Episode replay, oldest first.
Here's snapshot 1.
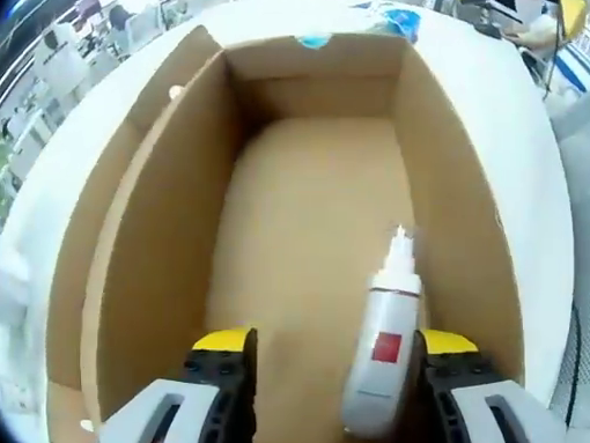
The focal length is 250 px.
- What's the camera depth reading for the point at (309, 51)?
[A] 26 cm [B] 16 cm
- B
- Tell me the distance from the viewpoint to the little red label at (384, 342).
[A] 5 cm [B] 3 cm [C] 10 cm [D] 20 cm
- C
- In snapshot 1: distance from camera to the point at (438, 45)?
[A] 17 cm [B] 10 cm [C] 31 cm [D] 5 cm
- C
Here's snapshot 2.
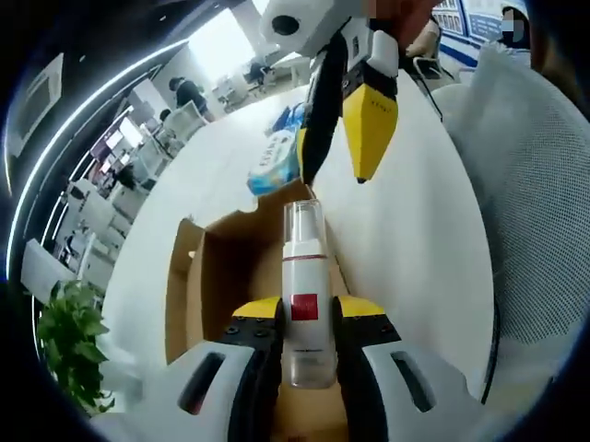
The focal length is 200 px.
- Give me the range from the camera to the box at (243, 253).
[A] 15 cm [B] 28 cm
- B
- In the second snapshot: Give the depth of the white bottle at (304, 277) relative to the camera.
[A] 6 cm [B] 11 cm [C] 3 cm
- B
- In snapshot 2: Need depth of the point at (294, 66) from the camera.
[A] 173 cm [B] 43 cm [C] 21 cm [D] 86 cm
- A
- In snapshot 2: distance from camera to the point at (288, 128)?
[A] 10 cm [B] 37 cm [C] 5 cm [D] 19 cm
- B
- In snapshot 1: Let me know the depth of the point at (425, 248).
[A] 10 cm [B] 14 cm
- B
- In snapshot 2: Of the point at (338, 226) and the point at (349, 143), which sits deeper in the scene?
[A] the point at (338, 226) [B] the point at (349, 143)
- A
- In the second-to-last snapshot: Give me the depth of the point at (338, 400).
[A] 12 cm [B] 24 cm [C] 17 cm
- A
